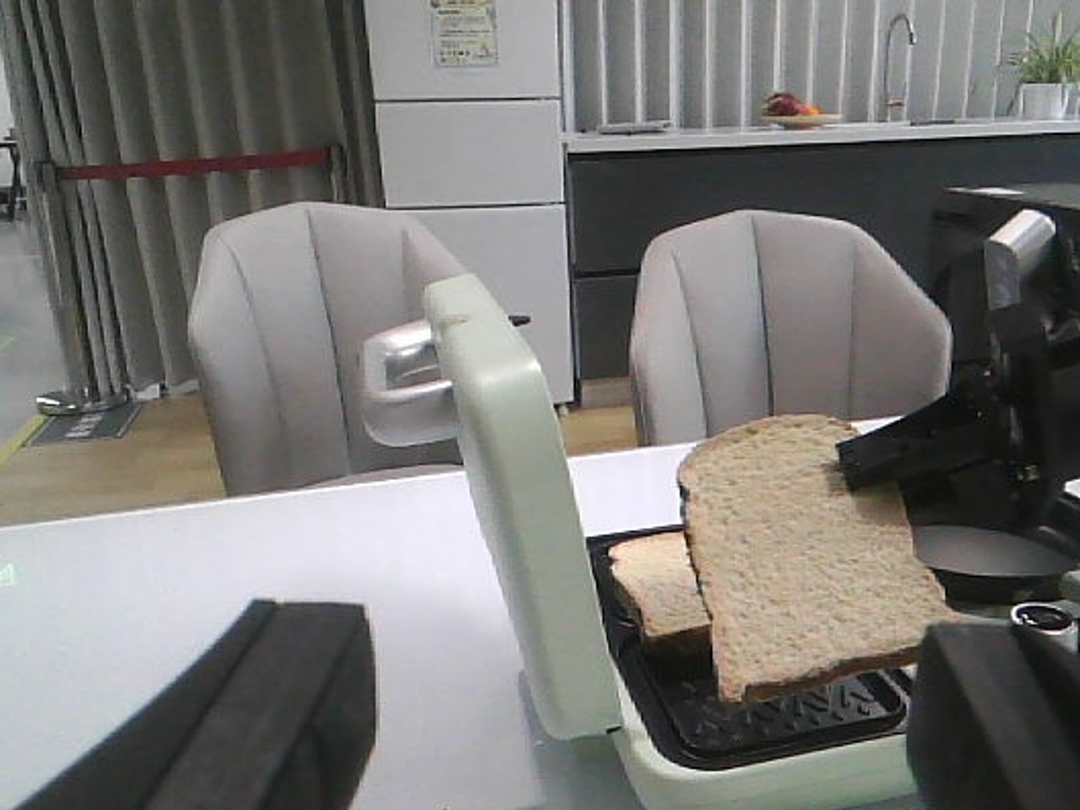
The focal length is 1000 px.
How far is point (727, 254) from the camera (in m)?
1.494
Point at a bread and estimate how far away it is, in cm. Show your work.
Location: (817, 590)
Opposite edges: (700, 574), (908, 522)
Span in the image = sqrt((908 - 700)**2 + (574 - 522)**2) = 214 px
Actual span ~ 9.8 cm
Depth = focal length * actual span / span in the image = 1000 * 9.8 / 214 = 45.8 cm
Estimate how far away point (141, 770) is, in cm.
7.8
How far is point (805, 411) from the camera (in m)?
1.518
